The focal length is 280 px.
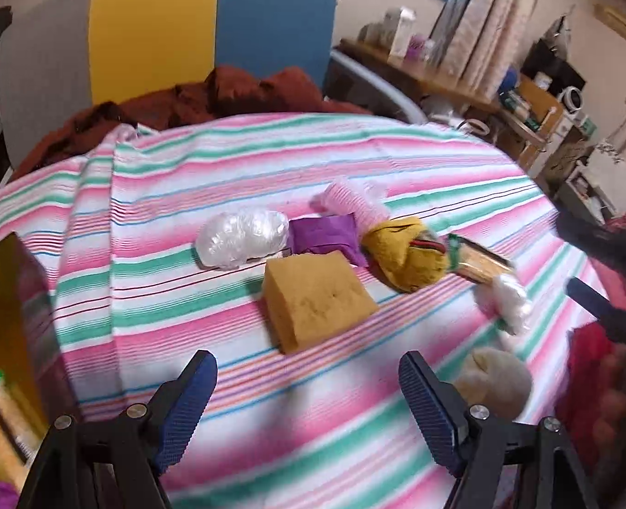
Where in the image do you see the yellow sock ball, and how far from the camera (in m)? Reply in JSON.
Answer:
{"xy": [406, 253], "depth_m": 0.225}

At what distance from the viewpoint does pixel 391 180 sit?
0.343 metres

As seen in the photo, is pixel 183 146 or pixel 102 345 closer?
pixel 102 345

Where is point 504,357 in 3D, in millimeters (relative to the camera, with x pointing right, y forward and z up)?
(149, 172, -76)

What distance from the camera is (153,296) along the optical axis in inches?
7.39

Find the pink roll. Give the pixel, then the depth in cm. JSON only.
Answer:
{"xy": [350, 197], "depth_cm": 26.1}

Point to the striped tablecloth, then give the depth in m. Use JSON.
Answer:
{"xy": [231, 175], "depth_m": 0.286}

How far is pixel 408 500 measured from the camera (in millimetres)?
131

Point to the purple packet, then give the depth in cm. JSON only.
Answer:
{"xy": [327, 236], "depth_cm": 22.4}

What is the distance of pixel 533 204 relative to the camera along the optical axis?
1.462 ft

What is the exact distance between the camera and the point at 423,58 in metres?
1.033

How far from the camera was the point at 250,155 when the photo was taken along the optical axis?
1.028 feet

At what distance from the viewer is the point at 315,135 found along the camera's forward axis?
0.365m

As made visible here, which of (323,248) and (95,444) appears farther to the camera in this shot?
(323,248)

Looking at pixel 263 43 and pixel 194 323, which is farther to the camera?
pixel 263 43

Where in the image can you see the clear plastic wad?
(242, 237)

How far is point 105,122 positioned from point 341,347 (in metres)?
0.606

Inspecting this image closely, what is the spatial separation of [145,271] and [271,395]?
0.137m

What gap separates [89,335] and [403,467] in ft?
0.806

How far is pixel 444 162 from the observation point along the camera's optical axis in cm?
41.5

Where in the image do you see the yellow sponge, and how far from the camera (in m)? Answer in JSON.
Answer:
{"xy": [317, 302], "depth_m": 0.182}

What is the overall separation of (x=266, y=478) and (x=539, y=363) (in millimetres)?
294

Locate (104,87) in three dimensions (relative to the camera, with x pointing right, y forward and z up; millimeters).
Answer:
(-585, 535, 495)
